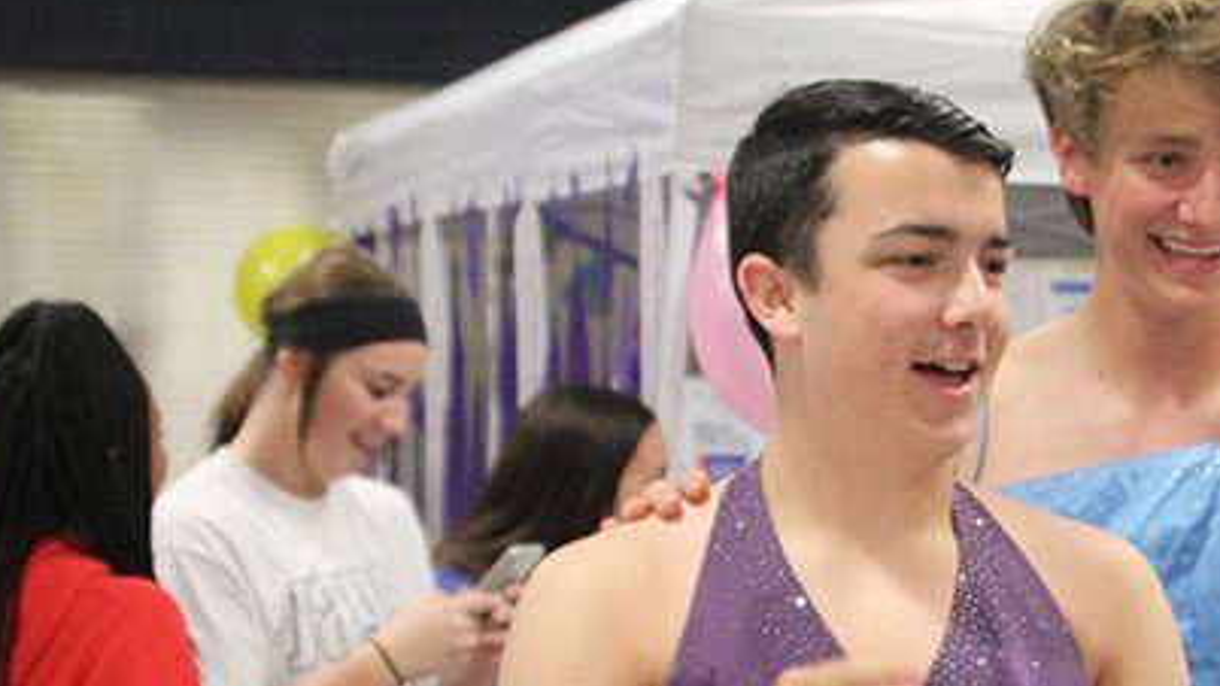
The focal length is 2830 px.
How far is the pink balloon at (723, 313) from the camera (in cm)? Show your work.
Edge pixels: (705, 203), (763, 435)
Physical size ≈ 33.2 cm
Size in pixels = sqrt((763 - 705)^2 + (435 - 203)^2) = 239 px
Depth = focal length * physical size / size in pixels = 2830 * 33.2 / 239 = 393.1 cm
